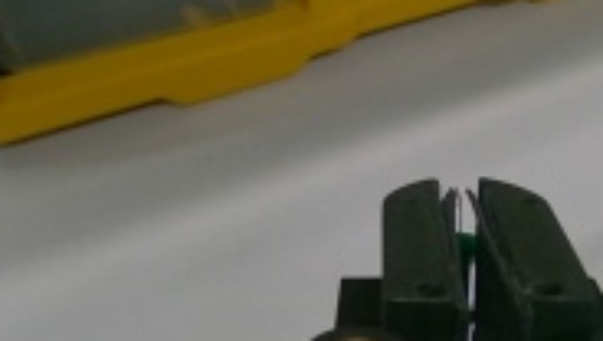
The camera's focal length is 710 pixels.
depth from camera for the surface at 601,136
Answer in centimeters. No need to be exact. 29 centimeters, roughly.
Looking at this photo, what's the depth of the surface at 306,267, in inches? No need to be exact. The camera is 9 inches from the surface at 306,267.
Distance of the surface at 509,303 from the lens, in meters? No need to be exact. 0.08 meters.
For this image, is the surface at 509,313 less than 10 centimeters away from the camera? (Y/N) Y
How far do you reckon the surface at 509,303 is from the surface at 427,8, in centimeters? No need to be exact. Roughly 26 centimeters.
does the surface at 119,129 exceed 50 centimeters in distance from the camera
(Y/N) N
